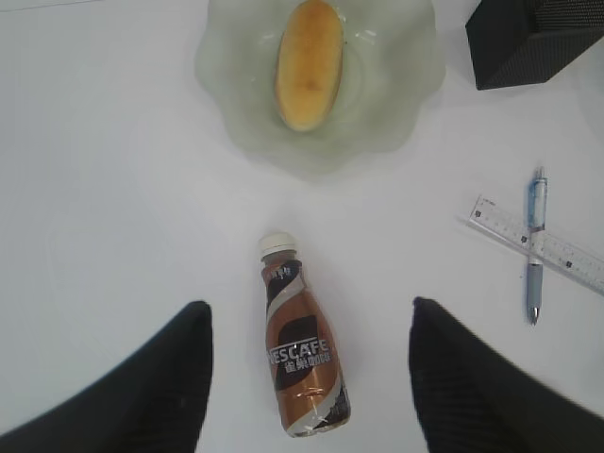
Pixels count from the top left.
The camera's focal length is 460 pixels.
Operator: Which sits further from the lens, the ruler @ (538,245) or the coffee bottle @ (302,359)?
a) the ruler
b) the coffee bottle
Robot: a) the ruler
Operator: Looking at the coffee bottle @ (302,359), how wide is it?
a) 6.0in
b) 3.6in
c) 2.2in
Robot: c) 2.2in
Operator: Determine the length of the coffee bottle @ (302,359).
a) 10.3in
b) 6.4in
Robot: b) 6.4in
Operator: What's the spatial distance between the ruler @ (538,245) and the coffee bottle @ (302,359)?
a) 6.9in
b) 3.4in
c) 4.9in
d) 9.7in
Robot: d) 9.7in
